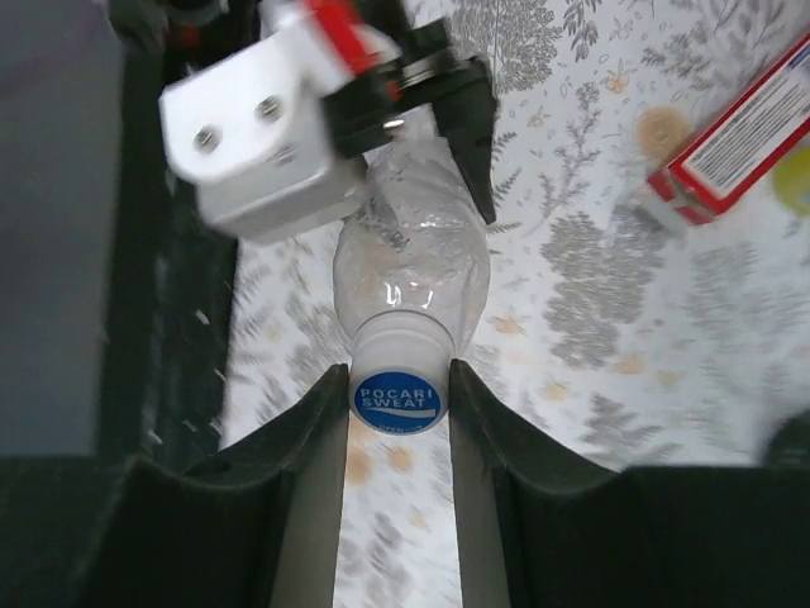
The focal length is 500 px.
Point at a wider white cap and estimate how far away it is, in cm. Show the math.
Pixel: (403, 354)
Edge pixels: (393, 434), (408, 312)
Size in the image = √((408 − 393)² + (434 − 312)²) = 123 px
Real size ≈ 3.6 cm
Distance from the camera = focal length × real size / size in the image = 500 × 3.6 / 123 = 14.6 cm
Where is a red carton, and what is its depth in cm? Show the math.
Pixel: (732, 155)
Edge pixels: (728, 109), (776, 161)
Size in the image = √((776 − 728)² + (161 − 109)²) = 71 px
Real size ≈ 4.7 cm
Distance from the camera = focal length × real size / size in the image = 500 × 4.7 / 71 = 33.1 cm
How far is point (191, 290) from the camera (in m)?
0.434
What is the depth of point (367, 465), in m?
0.074
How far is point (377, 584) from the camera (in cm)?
7.1
